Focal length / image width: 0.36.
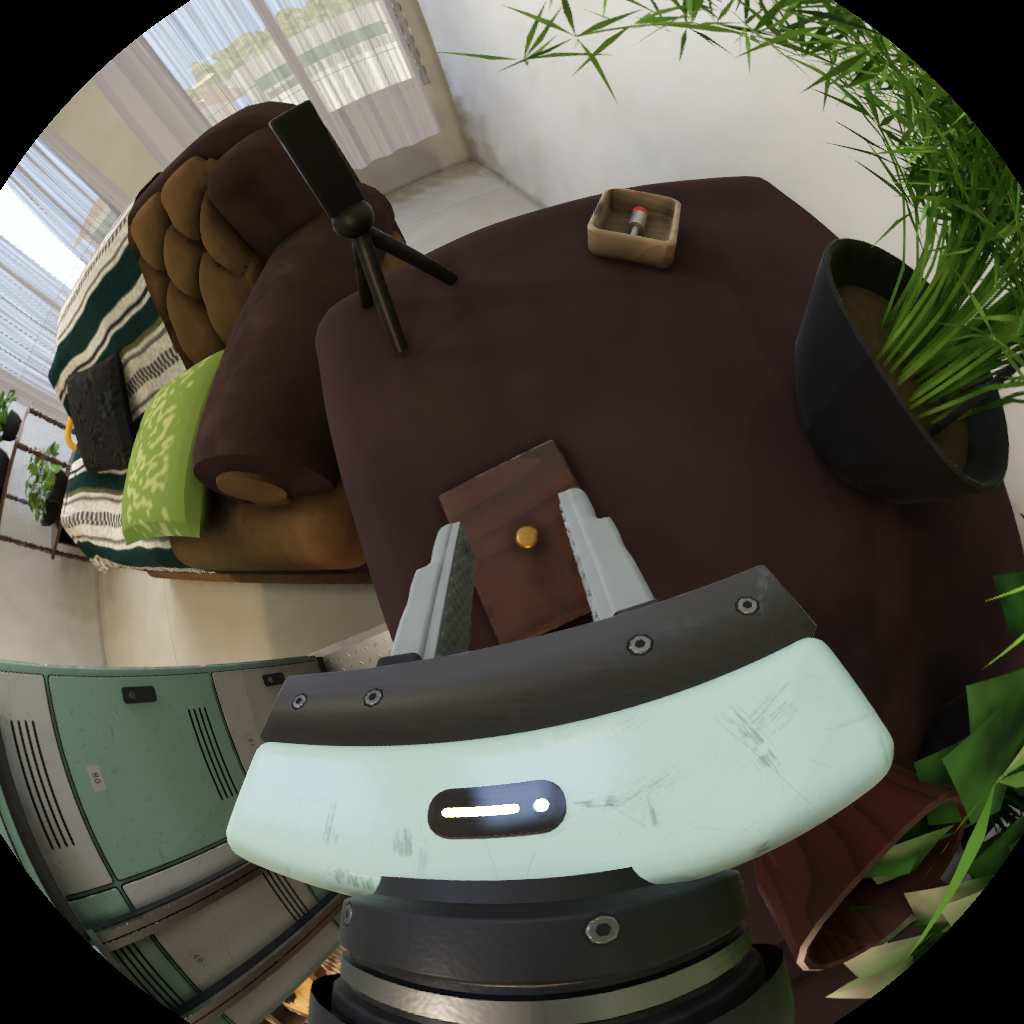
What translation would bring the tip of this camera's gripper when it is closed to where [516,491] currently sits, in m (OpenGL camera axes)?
(0.001, 0.017, -0.046)

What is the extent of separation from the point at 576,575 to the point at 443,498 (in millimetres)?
85

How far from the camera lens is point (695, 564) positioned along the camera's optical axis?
177mm

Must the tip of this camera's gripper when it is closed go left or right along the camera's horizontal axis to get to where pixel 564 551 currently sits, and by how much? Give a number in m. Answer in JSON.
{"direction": "right", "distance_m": 0.026}

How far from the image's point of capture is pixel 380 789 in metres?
0.042

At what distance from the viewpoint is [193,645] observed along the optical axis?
1015mm

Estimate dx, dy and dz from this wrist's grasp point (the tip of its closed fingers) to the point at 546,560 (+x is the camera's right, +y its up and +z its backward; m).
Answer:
(0.016, -0.019, -0.034)

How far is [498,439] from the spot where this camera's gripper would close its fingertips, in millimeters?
80

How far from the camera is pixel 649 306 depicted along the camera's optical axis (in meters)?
0.221

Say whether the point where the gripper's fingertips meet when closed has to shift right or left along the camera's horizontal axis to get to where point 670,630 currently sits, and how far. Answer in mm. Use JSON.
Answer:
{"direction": "right", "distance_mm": 25}

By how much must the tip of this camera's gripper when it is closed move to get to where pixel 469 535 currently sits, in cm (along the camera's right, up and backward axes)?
(-2.5, -0.6, -4.4)

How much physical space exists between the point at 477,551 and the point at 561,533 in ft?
0.150

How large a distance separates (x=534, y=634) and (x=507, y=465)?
0.304 feet

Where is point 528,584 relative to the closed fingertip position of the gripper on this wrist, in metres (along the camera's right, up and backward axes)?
(0.007, -0.031, -0.032)

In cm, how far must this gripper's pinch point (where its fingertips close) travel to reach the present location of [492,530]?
4.4

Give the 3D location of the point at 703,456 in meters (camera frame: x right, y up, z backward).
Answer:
(0.111, 0.032, -0.190)

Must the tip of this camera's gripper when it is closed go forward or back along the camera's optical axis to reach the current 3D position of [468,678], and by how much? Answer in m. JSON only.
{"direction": "back", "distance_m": 0.092}

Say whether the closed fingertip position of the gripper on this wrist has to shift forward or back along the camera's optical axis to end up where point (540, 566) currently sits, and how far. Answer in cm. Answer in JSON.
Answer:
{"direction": "forward", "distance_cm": 3.3}

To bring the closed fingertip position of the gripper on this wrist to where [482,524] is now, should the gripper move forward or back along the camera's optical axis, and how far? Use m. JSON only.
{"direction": "forward", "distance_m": 0.044}

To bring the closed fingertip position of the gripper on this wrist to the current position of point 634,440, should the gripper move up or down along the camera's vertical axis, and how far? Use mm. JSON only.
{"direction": "up", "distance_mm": 48}
